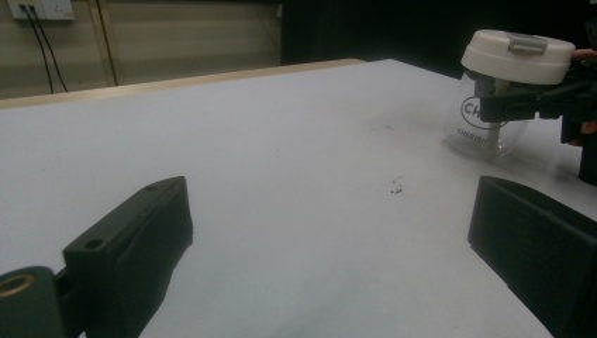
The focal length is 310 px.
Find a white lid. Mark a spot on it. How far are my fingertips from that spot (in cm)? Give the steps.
Where the fingertips would meet: at (324, 189), depth ≈ 11.4 cm
White lid: at (527, 59), depth ≈ 25.1 cm
Forward = object depth − fingertip depth = 25.1 − 11.4 = 13.7 cm
Right of the fingertips ≈ 18.0 cm
Down from the fingertips ≈ -9.8 cm
Distance = √(forward² + right² + down²) = √(13.7² + 18.0² + (-9.8)²) = 24.7 cm
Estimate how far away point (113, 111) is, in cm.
32.9
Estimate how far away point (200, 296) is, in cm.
15.8
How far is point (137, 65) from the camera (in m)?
1.355
